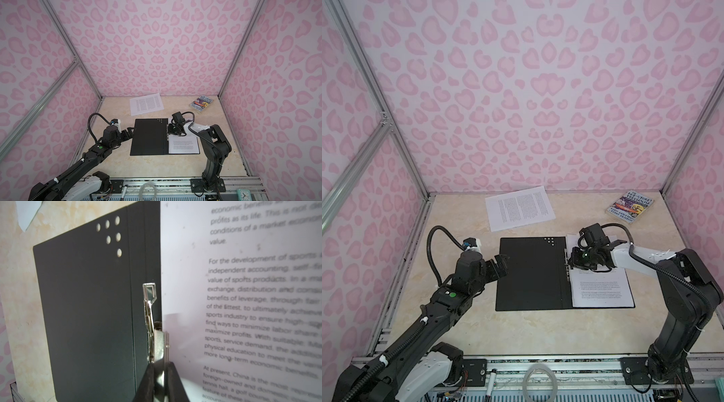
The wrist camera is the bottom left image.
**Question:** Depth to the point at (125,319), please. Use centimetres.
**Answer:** 12.7 centimetres

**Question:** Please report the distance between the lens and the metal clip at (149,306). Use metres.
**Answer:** 0.097 metres

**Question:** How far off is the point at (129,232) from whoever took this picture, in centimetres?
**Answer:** 11.3 centimetres

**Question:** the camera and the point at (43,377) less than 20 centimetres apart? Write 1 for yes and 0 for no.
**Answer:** 0

